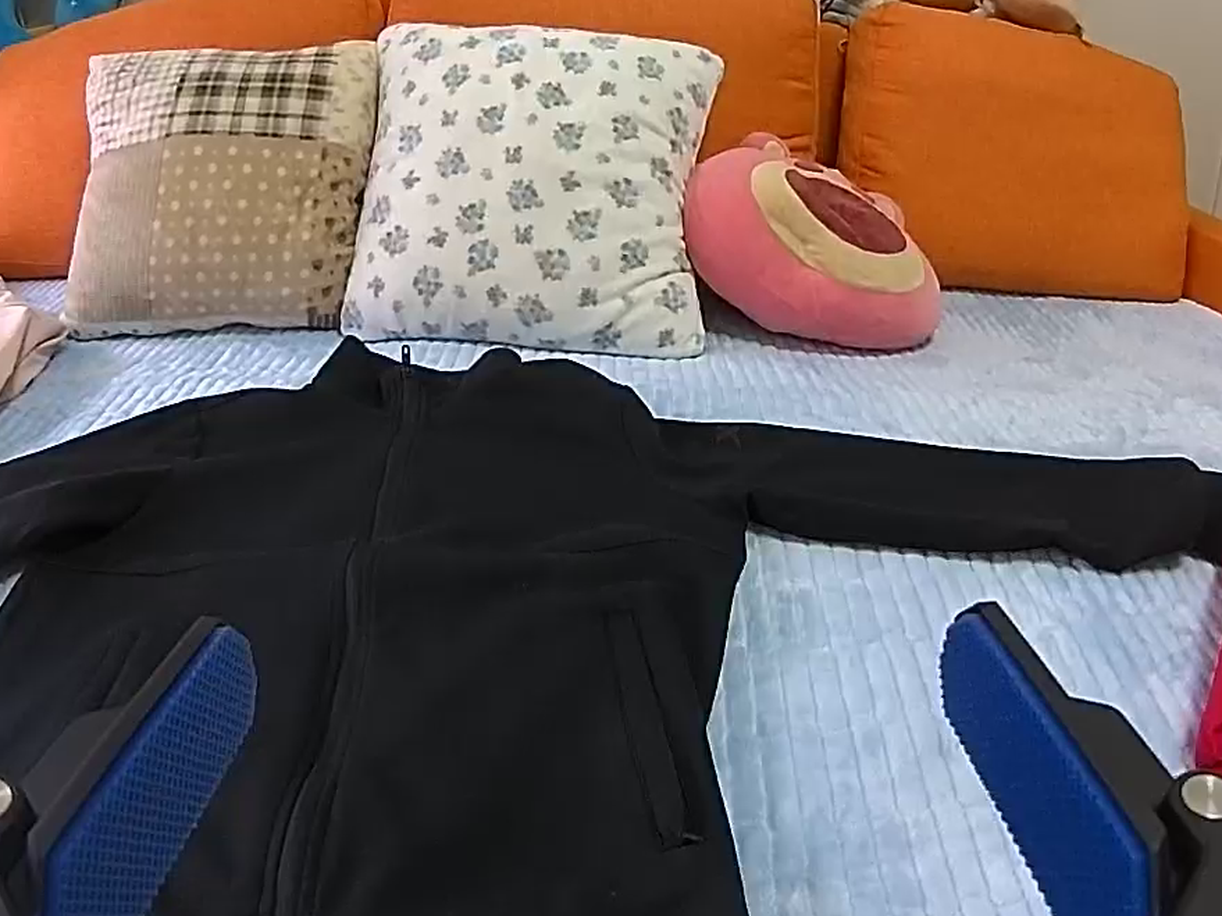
Which is it in the photo: is the black garment at (458, 865) to the left or to the right of the pink plush cushion at (781, 238)?
1: right 2: left
=> 2
Which side of the image would the pink plush cushion at (781, 238) move toward on its way to the floral pillow at (534, 156), the left or the right?
1: left 2: right
=> 1
Compared to the floral pillow at (534, 156), is the black garment at (458, 865) down or up on screen?
1: up 2: down
=> 2
To be at the black garment at (458, 865), must the pink plush cushion at (781, 238) go farther from the camera or closer to it?
1: closer 2: farther
=> 1
To get to the black garment at (458, 865), which way along the depth axis does the floral pillow at (534, 156) move, closer to the camera or farther from it?
1: farther 2: closer
=> 2
